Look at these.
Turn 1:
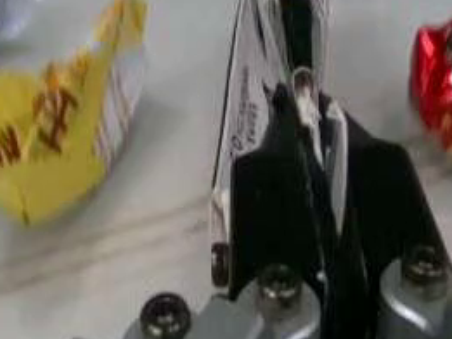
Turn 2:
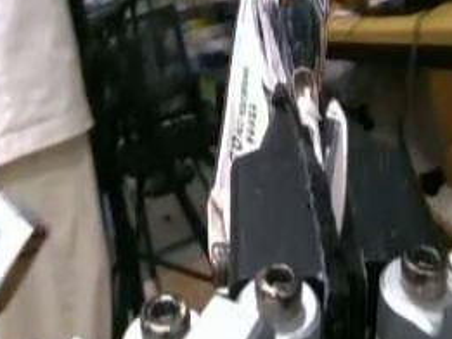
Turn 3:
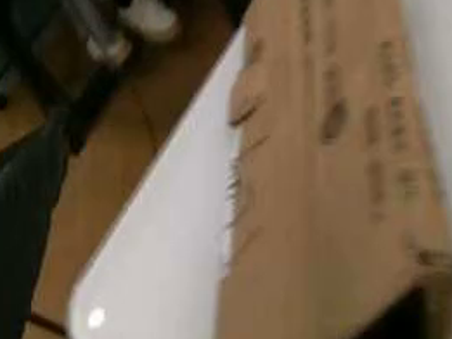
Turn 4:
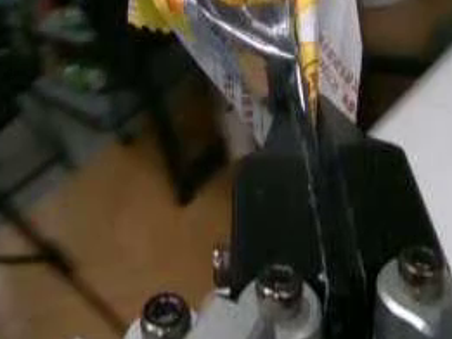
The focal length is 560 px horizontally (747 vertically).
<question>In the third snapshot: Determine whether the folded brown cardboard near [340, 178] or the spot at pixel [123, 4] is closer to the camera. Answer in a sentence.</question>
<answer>Between the folded brown cardboard near [340, 178] and the spot at pixel [123, 4], the lens is nearest to the folded brown cardboard near [340, 178].</answer>
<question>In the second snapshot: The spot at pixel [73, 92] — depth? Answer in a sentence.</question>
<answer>Measured from the camera, the spot at pixel [73, 92] is 81.4 cm away.</answer>
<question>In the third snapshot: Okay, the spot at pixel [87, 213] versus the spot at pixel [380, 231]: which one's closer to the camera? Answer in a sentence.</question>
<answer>Measured from the camera, the closer of the spot at pixel [87, 213] and the spot at pixel [380, 231] is the spot at pixel [380, 231].</answer>
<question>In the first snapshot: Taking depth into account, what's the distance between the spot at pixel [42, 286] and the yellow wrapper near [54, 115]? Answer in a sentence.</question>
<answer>The spot at pixel [42, 286] and the yellow wrapper near [54, 115] sit about 4.5 cm from each other.</answer>
